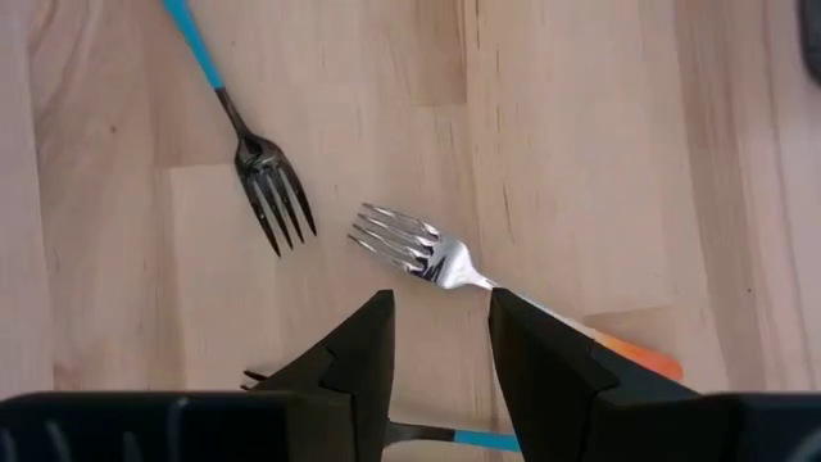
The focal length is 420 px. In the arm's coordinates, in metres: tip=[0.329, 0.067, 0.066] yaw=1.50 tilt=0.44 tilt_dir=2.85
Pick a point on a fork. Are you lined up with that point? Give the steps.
Fork: pixel (429, 254)
Where the gripper would land: (414, 286)
Error right in the image ≈ 0.005 m
Error up in the image ≈ 0.014 m
Image right, in the arm's axes = (cos(yaw), sin(yaw)) = (cos(1.50), sin(1.50)) = (0.071, 0.997)
Image up, in the arm's axes = (-sin(yaw), cos(yaw)) = (-0.997, 0.071)
Move = error right × image right + error up × image up = 0.005 × (0.071, 0.997) + 0.014 × (-0.997, 0.071) = (-0.014, 0.006) m
Target = tip + move = (0.329, 0.067) + (-0.014, 0.006) = (0.315, 0.073) m
Distance to move = √((-0.014)² + 0.006²) = 0.015 m
Lined up (within 0.02 m)? 0.015 < 0.02, so yes
